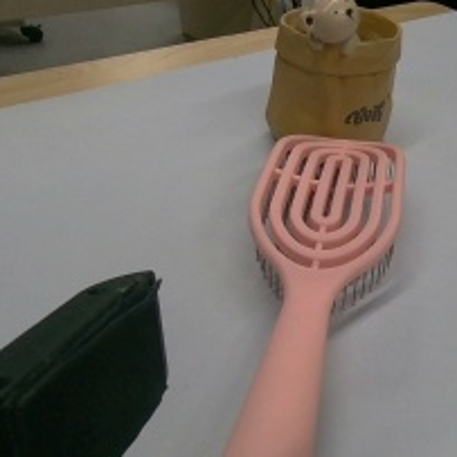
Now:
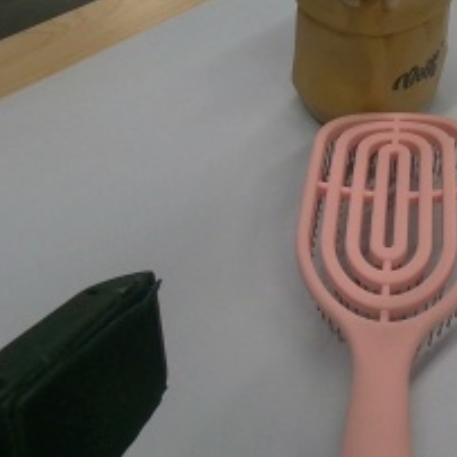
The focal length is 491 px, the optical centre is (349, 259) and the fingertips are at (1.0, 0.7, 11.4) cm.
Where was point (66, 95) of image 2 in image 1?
[71, 110]
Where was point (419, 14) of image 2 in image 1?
[369, 64]
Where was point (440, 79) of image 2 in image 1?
[386, 129]
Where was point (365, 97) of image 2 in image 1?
[322, 125]
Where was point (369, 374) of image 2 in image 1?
[295, 306]
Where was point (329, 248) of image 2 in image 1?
[277, 215]
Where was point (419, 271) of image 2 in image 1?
[348, 234]
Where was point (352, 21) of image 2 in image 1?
[316, 62]
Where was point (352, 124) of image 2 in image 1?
[308, 140]
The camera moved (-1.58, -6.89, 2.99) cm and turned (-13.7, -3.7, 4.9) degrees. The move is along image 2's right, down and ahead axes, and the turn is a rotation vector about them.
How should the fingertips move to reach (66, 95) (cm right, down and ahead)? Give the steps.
In image 1: (71, 110)
Lens distortion: small
Without the rotation = (71, 110) rotated by (13.7, 3.7, -4.9) degrees = (69, 4)
Shift in y = 4 - 95 = -91 px
Pixels from centre = 4 - 259 = -255 px
Depth = (focal length × move down - pixels from centre × move ahead) / shift = (491 × (-6.89) - (-255) × 2.99) / (-91) = (-3382.99 - (-762.45)) / (-91) = -2620.54 / (-91) = 28.8 cm
Right of the camera ≈ -16.8 cm
Down from the camera ≈ -9.7 cm
Offset = (right, down, depth) - fingertips = (-16.8, -9.7, 28.8) - (1.0, 0.7, 11.4) = (-17.8, -10.4, 17.4) cm
Would closing now pinch that exact spot? no
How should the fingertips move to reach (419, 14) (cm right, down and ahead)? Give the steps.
In image 1: (369, 64)
Lens distortion: small
Without the rotation = (369, 64) rotated by (13.7, 3.7, -4.9) degrees = (381, -93)
Shift in y = -93 - 14 = -107 px
Pixels from centre = -93 - 259 = -352 px
Depth = (focal length × move down - pixels from centre × move ahead) / shift = (491 × (-6.89) - (-352) × 2.99) / (-107) = (-3382.99 - (-1052.48)) / (-107) = -2330.51 / (-107) = 21.8 cm
Right of the camera = (x - centre x) × depth / focal length = (419 - 349) × 21.8 / 491 = 3.1 cm
Down from the camera = (y - centre y) × depth / focal length = (14 - 259) × 21.8 / 491 = -10.9 cm
Offset = (right, down, depth) - fingertips = (3.1, -10.9, 21.8) - (1.0, 0.7, 11.4) = (2.1, -11.6, 10.4) cm
Would closing now pinch that exact spot? no
